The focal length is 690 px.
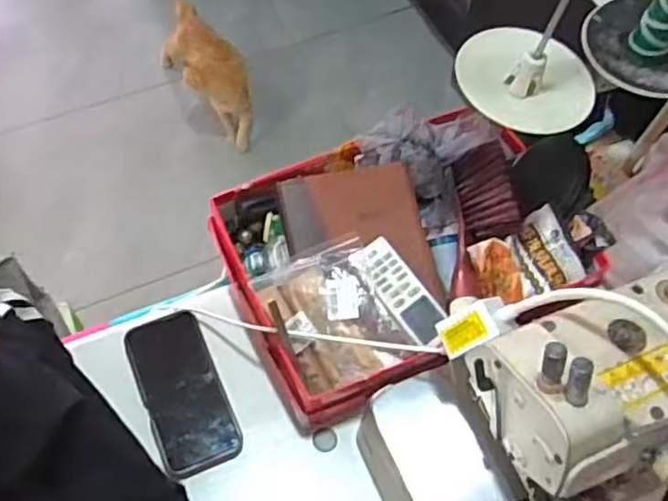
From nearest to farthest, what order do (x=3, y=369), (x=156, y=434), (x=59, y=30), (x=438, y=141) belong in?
(x=3, y=369) → (x=156, y=434) → (x=438, y=141) → (x=59, y=30)

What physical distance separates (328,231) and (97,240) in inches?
42.59

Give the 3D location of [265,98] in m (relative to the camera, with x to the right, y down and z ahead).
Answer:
(-0.170, -0.377, 1.705)

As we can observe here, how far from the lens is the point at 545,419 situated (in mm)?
487

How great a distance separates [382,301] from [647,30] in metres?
0.346

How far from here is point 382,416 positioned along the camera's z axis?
627mm

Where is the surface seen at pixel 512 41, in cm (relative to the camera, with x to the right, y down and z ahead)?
(16.2, -19.0, 63.5)

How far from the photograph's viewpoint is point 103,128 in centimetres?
165.3

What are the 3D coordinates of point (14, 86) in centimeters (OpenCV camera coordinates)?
(-97.2, -49.8, 205.4)

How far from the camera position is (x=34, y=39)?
208.2cm

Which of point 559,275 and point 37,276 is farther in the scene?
point 37,276

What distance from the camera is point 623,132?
92.4 cm

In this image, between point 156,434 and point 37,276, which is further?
point 37,276

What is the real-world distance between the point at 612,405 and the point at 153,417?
425mm

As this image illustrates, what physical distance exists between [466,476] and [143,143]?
1.235m

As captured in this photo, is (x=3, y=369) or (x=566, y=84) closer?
(x=3, y=369)

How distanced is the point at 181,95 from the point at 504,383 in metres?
1.520

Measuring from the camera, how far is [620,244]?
806 millimetres

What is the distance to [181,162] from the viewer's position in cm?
161.6

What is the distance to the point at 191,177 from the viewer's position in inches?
62.81

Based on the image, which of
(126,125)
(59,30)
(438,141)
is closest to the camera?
(438,141)

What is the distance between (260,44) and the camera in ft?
5.945

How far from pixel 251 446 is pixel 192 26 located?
49.86 inches
